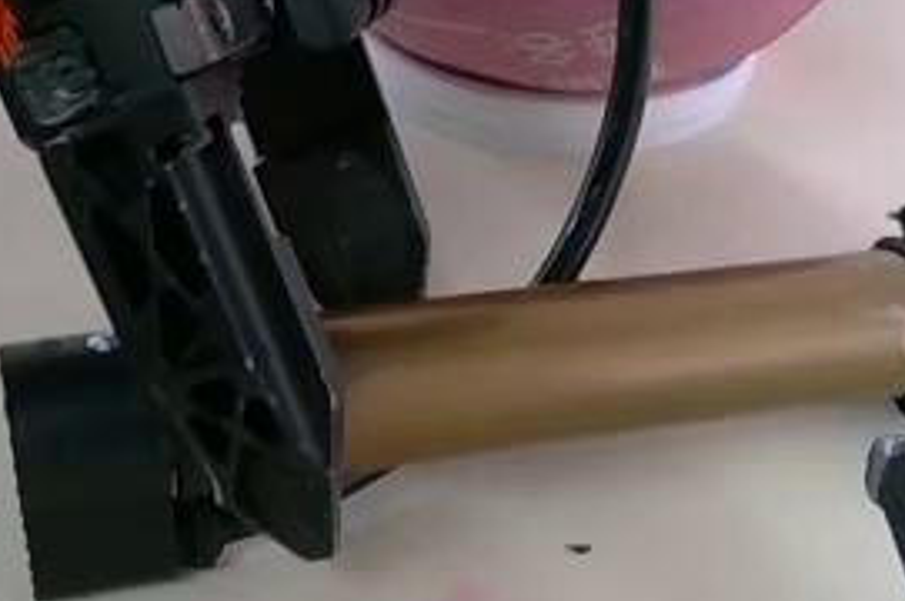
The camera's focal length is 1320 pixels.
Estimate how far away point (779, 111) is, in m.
0.357
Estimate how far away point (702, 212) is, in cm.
32.1
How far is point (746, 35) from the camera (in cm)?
30.6
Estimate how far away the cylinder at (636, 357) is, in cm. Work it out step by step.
Physical size ≈ 2.6 cm
Endpoints: (626, 281), (645, 424)
Apparent size = √((645 − 626)² + (424 − 281)²) = 144 px
Distance from the camera = focal length × physical size ÷ apparent size = 1320 × 2.6 ÷ 144 = 23.8 cm
